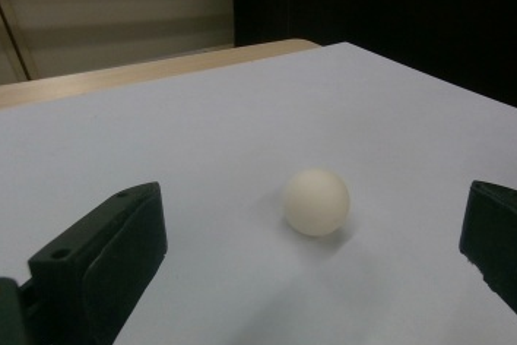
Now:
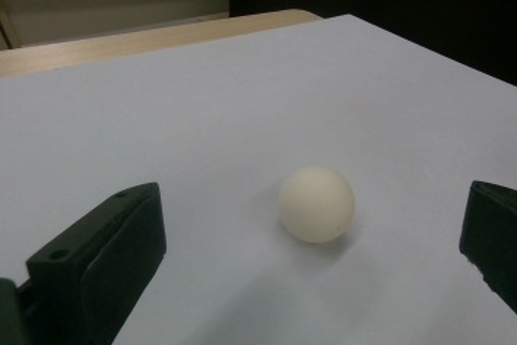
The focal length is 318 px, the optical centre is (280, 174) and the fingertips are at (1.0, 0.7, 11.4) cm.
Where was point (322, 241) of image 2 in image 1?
[322, 234]
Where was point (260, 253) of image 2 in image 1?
[263, 250]
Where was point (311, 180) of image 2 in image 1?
[311, 180]
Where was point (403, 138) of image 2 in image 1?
[397, 148]
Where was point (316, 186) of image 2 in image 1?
[315, 185]
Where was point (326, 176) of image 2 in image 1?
[325, 177]
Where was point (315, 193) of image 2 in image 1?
[314, 190]
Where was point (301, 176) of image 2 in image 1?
[302, 177]
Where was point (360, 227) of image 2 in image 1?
[357, 224]
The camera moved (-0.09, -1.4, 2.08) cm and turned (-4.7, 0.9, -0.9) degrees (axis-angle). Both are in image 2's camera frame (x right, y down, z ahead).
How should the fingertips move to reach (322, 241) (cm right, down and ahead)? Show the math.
In image 1: (322, 234)
Lens distortion: small
Corrected for the turn = (322, 234) rotated by (4.7, -0.9, 0.9) degrees = (316, 208)
Parallax in y = 208 - 241 = -33 px
Pixels from centre = 208 - 174 = 34 px
Depth = (focal length × move down - pixels from centre × move ahead) / parallax = (318 × (-1.4) - 34 × 2.08) / (-33) = (-445.2 - 70.72) / (-33) = -515.92 / (-33) = 15.6 cm
Right of the camera = (x - centre x) × depth / focal length = (322 - 280) × 15.6 / 318 = 2.1 cm
Down from the camera = (y - centre y) × depth / focal length = (241 - 174) × 15.6 / 318 = 3.3 cm
Offset = (right, down, depth) - fingertips = (2.1, 3.3, 15.6) - (1.0, 0.7, 11.4) = (1.1, 2.6, 4.2) cm
If I closed now, would that point be between the fingertips? no
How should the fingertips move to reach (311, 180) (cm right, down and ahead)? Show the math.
In image 1: (311, 180)
Lens distortion: small
Corrected for the turn = (311, 180) rotated by (4.7, -0.9, 0.9) degrees = (306, 154)
Parallax in y = 154 - 180 = -26 px
Pixels from centre = 154 - 174 = -20 px
Depth = (focal length × move down - pixels from centre × move ahead) / parallax = (318 × (-1.4) - (-20) × 2.08) / (-26) = (-445.2 - (-41.6)) / (-26) = -403.6 / (-26) = 15.5 cm
Right of the camera = (x - centre x) × depth / focal length = (311 - 280) × 15.5 / 318 = 1.5 cm
Down from the camera = (y - centre y) × depth / focal length = (180 - 174) × 15.5 / 318 = 0.3 cm
Offset = (right, down, depth) - fingertips = (1.5, 0.3, 15.5) - (1.0, 0.7, 11.4) = (0.5, -0.4, 4.1) cm
If I closed now, would that point be between the fingertips? no
